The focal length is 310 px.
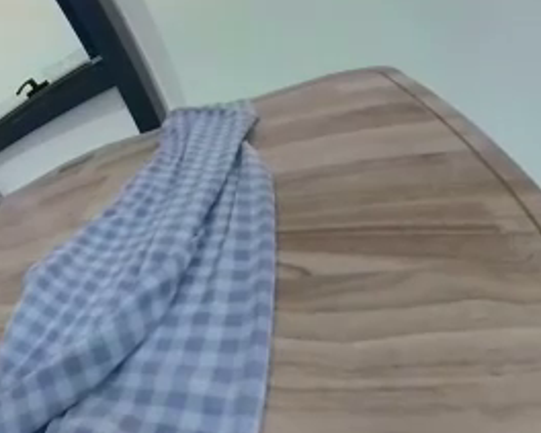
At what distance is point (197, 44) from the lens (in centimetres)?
92.1

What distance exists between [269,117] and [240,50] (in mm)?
537

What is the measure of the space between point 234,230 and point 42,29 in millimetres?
1195

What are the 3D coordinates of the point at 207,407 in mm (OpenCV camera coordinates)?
(-26, 101, 149)

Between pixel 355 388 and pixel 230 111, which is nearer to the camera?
pixel 355 388

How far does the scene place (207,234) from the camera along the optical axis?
0.904 feet

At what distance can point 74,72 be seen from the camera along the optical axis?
85.7 cm

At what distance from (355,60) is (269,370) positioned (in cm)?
99.2

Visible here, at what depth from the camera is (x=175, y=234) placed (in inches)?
10.42

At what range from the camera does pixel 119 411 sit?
14.5cm

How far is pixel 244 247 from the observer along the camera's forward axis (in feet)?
0.837

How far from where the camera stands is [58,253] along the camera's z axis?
0.271 meters

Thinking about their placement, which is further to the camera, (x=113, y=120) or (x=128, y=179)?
(x=113, y=120)

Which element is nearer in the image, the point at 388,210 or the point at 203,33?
the point at 388,210

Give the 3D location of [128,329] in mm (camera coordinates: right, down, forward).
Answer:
(-92, 75, 186)

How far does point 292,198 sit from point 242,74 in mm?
785

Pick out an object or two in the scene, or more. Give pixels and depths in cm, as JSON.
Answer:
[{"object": "cloth", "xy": [150, 327], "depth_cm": 19.5}]

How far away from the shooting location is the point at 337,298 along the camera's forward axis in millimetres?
208
